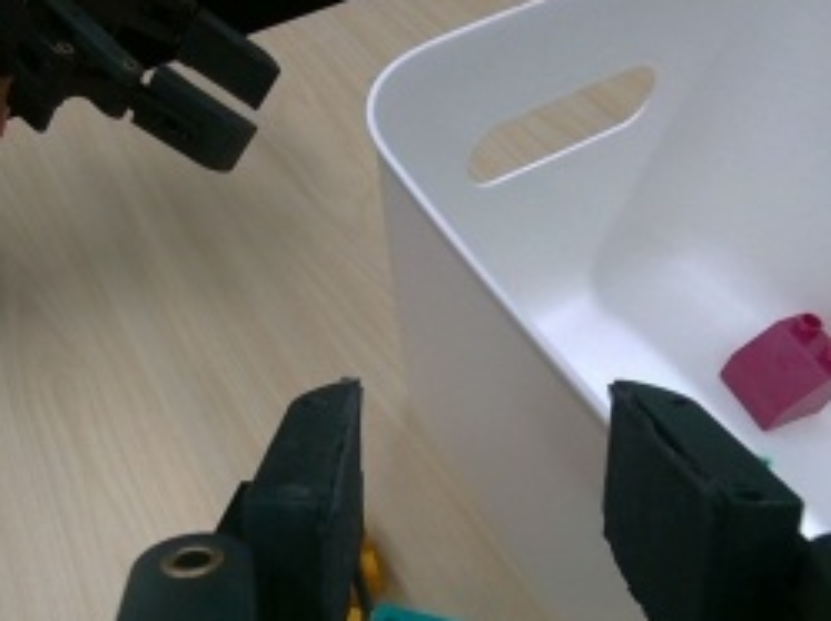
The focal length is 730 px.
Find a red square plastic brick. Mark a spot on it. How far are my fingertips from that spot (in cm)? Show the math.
Where the fingertips would meet: pixel (480, 432), depth ~ 11.2 cm
Red square plastic brick: pixel (789, 368), depth ~ 28.2 cm
Forward = object depth - fingertip depth = 28.2 - 11.2 = 17.0 cm
Right of the fingertips ~ 13.4 cm
Down from the fingertips ~ -1.5 cm
Straight-line distance = sqrt(forward**2 + right**2 + down**2) = sqrt(17.0**2 + 13.4**2 + (-1.5)**2) = 21.7 cm
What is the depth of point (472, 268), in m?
0.160
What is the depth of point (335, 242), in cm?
37.1
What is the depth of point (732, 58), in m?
0.269
